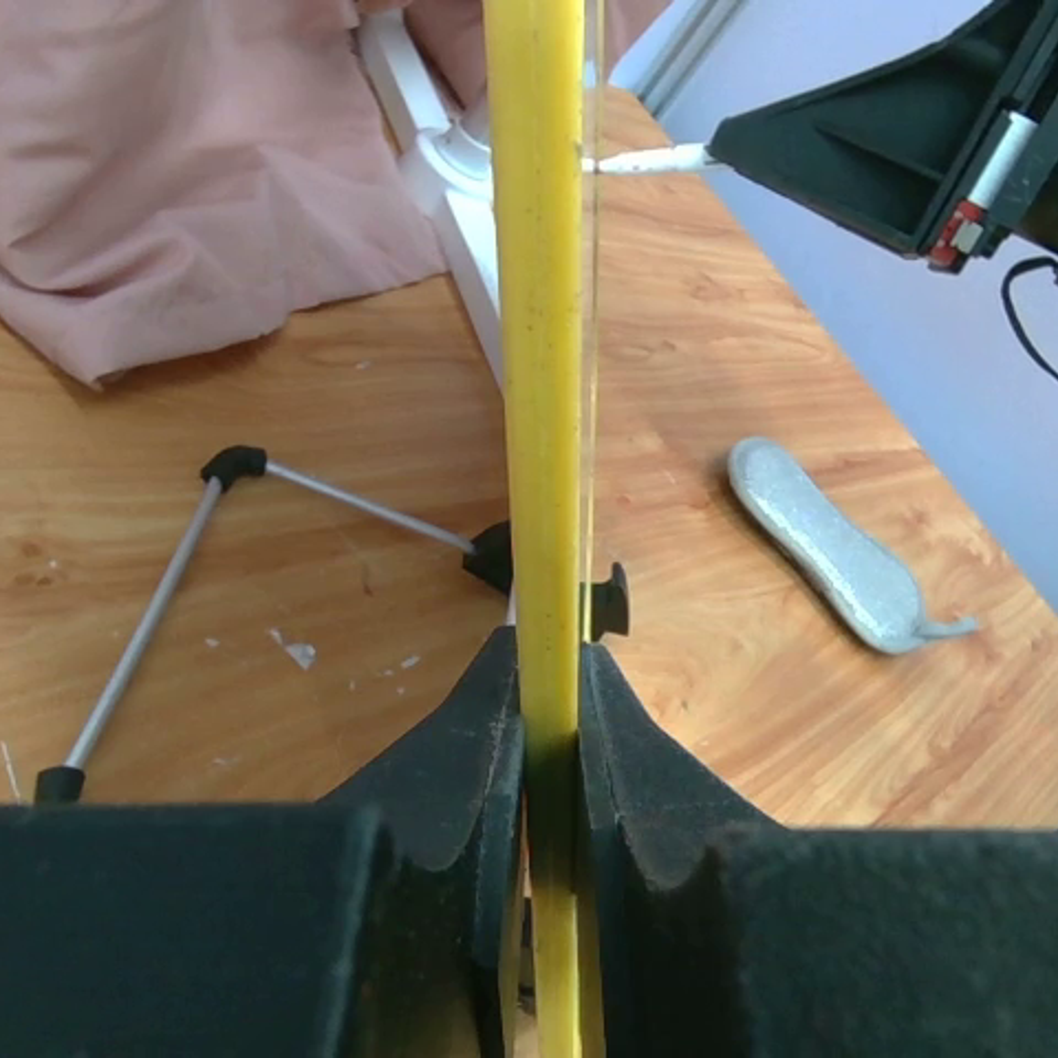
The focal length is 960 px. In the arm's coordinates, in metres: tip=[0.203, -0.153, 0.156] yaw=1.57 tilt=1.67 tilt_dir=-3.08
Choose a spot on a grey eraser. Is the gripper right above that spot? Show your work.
Grey eraser: pixel (827, 543)
Going straight down, the gripper lands at: (227, 980)
Error right in the picture ≈ 0.266 m
Error up in the picture ≈ 0.297 m
Picture right, in the arm's axes = (cos(yaw), sin(yaw)) = (cos(1.57), sin(1.57)) = (0.001, 1.000)
Picture up, in the arm's axes = (-sin(yaw), cos(yaw)) = (-1.000, 0.001)
Move = error right × picture right + error up × picture up = 0.266 × (0.001, 1.000) + 0.297 × (-1.000, 0.001) = (-0.297, 0.266) m
New position = tip + move = (0.203, -0.153) + (-0.297, 0.266) = (-0.094, 0.113) m
Distance to move = √((-0.297)² + 0.266²) = 0.399 m
Lined up (within 0.02 m)? 0.399 ≥ 0.02, so no
